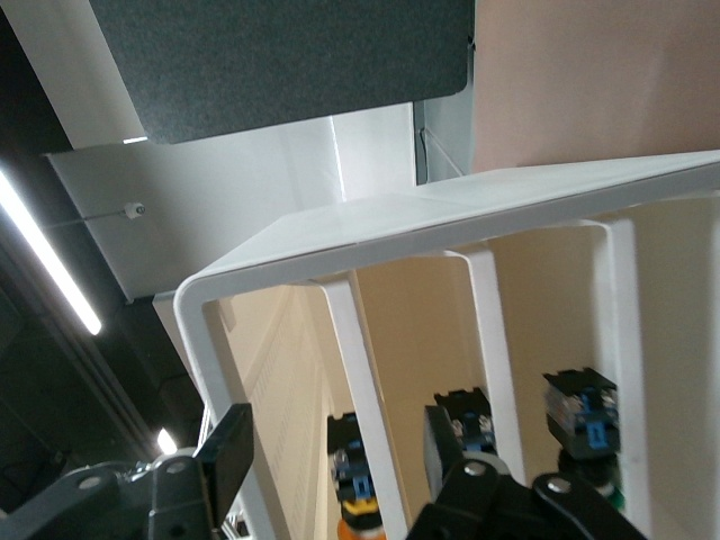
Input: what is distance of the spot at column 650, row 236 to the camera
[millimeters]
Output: Approx. 229 mm.
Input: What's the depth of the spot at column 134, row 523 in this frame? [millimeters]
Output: Approx. 103 mm.
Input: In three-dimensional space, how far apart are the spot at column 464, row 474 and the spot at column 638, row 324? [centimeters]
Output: Approx. 15.0 cm.
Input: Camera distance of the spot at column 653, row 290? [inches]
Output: Approx. 9.6 in.
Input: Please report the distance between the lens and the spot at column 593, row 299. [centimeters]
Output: Approx. 23.7 cm.
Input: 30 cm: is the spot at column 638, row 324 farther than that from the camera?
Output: No.
